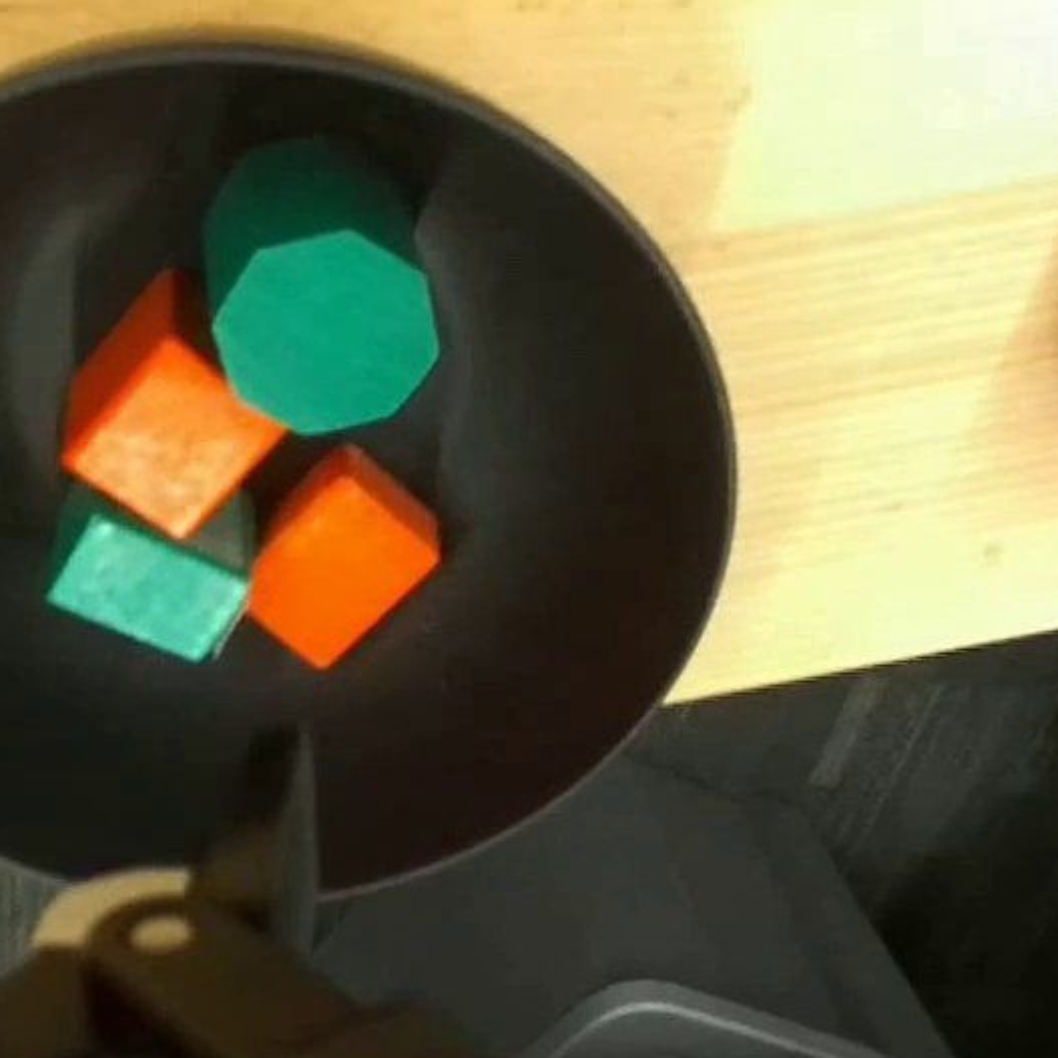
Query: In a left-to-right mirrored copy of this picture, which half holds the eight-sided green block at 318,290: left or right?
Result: right
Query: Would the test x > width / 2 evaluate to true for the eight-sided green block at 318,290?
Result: no
